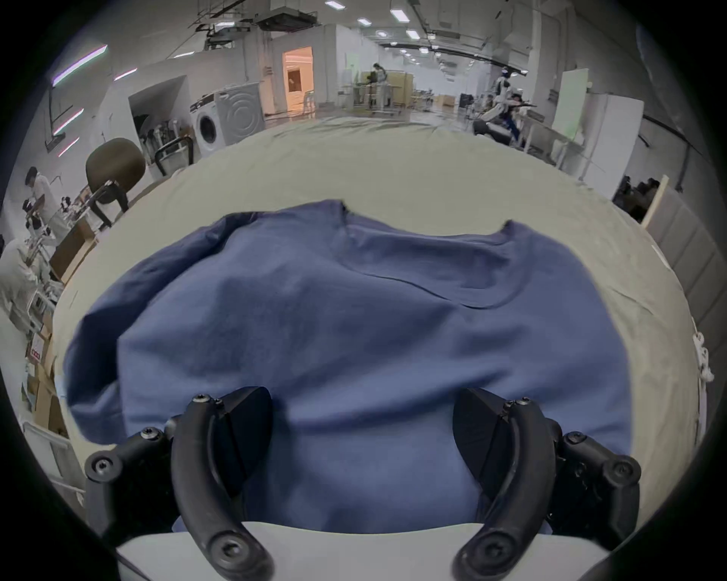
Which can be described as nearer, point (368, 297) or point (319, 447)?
point (319, 447)

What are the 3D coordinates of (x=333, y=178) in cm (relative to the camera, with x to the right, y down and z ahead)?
(-3.9, -14.6, 25.2)

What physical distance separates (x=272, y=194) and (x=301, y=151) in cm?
19.1

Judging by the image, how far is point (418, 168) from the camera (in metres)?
0.283

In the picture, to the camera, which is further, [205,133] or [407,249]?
[205,133]

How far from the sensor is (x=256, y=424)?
3.84 inches

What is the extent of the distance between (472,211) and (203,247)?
0.305 m

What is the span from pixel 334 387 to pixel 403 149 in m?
0.412

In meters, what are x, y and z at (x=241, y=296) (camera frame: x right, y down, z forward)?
(-0.096, 0.004, 0.153)

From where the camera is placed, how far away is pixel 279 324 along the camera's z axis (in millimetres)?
147

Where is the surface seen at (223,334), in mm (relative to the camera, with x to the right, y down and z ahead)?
(-105, 32, 138)

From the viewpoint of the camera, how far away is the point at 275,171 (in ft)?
0.929

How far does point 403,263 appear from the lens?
17.3cm

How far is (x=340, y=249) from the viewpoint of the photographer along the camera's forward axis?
0.636 feet

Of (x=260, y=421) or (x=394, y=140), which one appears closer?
(x=260, y=421)

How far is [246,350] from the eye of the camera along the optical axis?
0.451 feet

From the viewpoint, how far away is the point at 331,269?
168 mm

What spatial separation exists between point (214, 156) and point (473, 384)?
75.3cm

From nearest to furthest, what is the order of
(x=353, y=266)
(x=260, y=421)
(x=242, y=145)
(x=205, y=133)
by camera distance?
(x=260, y=421) → (x=353, y=266) → (x=242, y=145) → (x=205, y=133)

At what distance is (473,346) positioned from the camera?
13.9 cm

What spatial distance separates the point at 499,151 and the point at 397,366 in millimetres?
681

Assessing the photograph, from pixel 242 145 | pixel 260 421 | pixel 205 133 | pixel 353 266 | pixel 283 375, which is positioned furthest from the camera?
pixel 205 133

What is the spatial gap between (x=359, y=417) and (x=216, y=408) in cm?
8.0
